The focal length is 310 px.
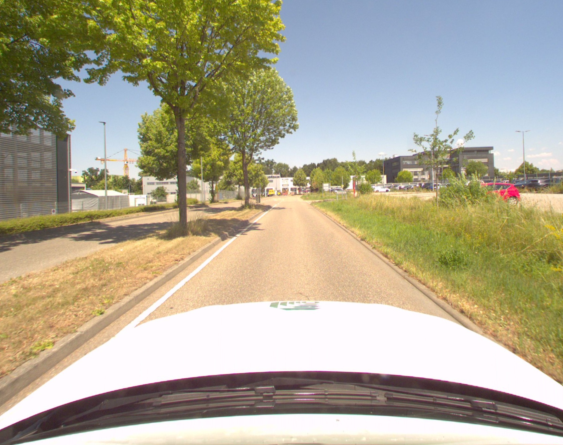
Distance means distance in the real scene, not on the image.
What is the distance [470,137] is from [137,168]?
23419 mm

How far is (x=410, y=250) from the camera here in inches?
243

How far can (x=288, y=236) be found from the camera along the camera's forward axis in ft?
32.1

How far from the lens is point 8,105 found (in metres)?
9.52

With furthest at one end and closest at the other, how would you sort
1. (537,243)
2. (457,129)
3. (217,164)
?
1. (217,164)
2. (457,129)
3. (537,243)

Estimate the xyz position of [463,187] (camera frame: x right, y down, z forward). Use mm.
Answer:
(8921, -1682, 14551)

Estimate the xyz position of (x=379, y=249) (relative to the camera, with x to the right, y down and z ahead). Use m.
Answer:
(2.28, 0.60, 7.13)

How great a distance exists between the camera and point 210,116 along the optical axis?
10.0m

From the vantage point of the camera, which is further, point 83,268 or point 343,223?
point 343,223

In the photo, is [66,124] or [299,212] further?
[299,212]

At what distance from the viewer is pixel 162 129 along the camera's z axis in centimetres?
2307

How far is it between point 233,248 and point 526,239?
631cm

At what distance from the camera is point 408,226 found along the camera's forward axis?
30.6 feet

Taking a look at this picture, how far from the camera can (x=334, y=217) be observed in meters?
15.2

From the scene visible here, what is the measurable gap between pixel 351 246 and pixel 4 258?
818 cm

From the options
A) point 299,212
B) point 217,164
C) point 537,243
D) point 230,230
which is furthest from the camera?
point 217,164

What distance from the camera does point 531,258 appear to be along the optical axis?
491 centimetres

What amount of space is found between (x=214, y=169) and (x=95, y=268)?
3074 centimetres

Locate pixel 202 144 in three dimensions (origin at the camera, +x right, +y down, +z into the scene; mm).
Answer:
(-6630, -6526, 25376)

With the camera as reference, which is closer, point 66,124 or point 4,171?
point 66,124

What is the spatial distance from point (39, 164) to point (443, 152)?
30.3 meters

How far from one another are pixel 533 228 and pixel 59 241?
1214cm

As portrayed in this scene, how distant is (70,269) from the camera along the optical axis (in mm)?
5791
